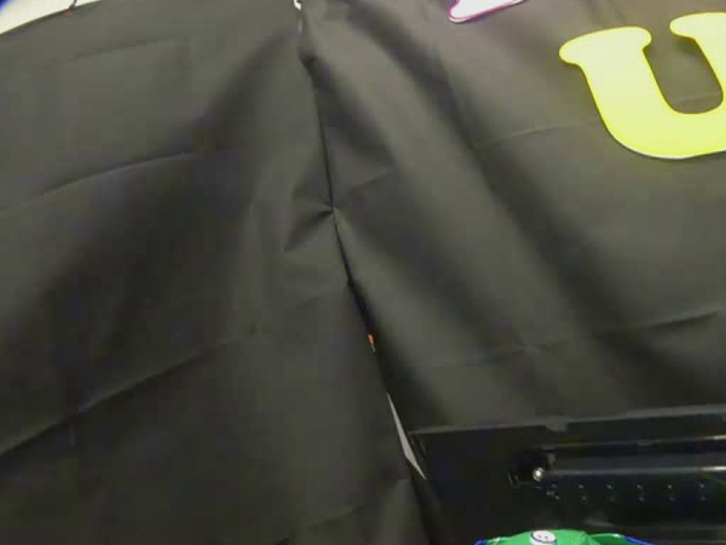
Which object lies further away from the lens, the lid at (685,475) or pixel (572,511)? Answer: Pixel (572,511) is deeper.
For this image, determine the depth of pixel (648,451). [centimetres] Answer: Somewhere near 20.6cm.
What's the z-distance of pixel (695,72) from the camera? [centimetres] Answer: Roughly 56.4cm from the viewpoint.
